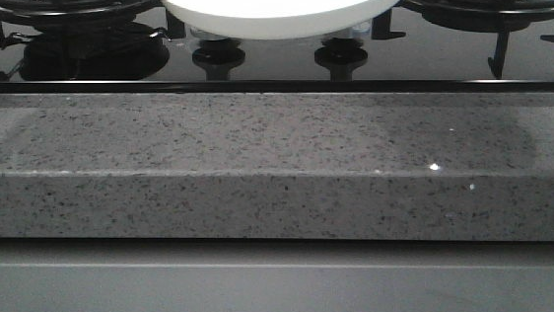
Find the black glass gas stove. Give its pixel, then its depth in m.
(63, 20), 0.449 m
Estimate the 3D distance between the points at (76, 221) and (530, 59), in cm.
81.6
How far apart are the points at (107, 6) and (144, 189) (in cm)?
27.9
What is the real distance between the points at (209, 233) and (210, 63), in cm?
14.7
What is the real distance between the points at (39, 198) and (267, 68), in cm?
63.8
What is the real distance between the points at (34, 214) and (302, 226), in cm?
13.3
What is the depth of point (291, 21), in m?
0.261
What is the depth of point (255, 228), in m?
0.243
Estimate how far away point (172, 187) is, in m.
0.235
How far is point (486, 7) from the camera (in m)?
0.444
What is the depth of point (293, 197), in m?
0.236
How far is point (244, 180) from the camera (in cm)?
23.3
